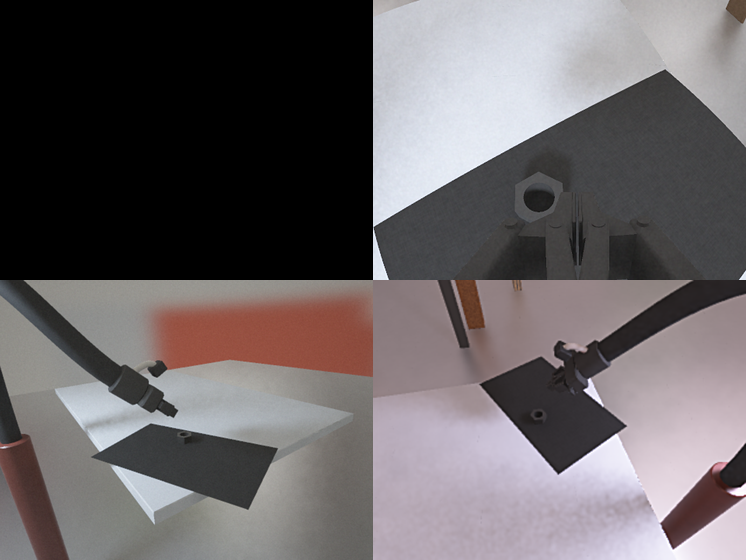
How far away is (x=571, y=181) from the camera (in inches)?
8.25

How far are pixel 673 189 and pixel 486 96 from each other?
22.9 cm

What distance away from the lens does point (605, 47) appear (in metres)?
0.317

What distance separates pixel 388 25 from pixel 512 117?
45.6 cm

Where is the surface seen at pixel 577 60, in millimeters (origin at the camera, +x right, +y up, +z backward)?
(24, 107, -300)

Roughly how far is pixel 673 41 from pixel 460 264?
1.833 metres

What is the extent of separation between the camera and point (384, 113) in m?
0.259

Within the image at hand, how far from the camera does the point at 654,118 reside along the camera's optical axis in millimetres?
247

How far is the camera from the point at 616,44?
32.2 cm

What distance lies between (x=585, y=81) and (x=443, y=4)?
408 millimetres

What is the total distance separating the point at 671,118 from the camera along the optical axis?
248mm

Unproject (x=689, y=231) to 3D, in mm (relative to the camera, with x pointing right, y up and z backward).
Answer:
(118, -84, -180)

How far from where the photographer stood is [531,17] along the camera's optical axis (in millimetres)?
367

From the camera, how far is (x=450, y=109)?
257mm

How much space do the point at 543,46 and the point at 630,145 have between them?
191mm

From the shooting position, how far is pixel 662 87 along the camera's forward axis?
0.900 ft

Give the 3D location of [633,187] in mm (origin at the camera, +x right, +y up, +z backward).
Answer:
(68, -44, -205)
